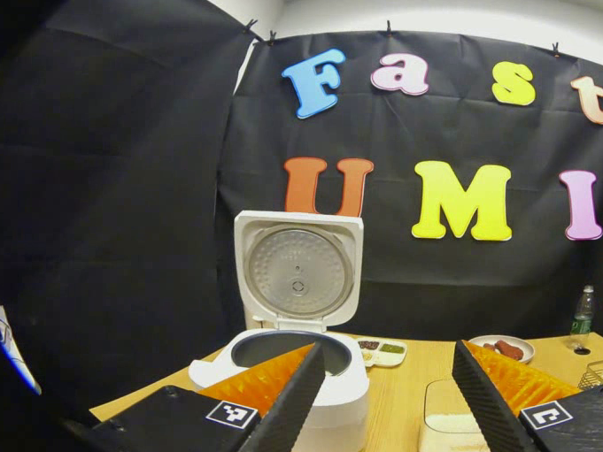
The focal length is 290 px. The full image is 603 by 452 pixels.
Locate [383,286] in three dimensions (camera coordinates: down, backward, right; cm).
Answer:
(22.3, -86.7, 25.8)

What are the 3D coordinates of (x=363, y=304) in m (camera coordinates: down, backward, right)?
(0.296, -0.884, 0.192)

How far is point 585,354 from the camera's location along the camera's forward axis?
1.274 feet

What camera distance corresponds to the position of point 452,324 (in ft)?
2.547

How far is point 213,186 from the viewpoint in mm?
1013

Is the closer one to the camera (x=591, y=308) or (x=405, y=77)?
(x=591, y=308)

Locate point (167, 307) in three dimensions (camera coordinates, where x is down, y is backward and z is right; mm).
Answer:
(303, -871, -492)

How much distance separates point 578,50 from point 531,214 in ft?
3.212

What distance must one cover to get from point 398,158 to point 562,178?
59.7 centimetres

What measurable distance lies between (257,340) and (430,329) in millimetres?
617

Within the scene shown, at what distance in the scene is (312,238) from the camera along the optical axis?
48.5 centimetres

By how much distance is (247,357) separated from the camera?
1.397ft

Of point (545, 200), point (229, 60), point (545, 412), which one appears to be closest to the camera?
point (545, 412)

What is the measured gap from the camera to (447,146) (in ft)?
2.685

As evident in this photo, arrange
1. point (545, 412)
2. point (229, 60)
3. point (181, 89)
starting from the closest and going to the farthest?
point (545, 412)
point (181, 89)
point (229, 60)

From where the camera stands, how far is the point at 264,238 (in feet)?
1.636

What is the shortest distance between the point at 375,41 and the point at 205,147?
2.695 feet

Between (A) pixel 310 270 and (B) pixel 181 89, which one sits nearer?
(A) pixel 310 270

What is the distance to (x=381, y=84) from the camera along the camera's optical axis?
0.900 m

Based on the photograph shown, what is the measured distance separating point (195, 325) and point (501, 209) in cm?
116.5

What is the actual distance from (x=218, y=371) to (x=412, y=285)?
71.1 cm

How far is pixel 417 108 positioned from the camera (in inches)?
33.66

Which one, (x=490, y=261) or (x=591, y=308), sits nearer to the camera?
(x=591, y=308)
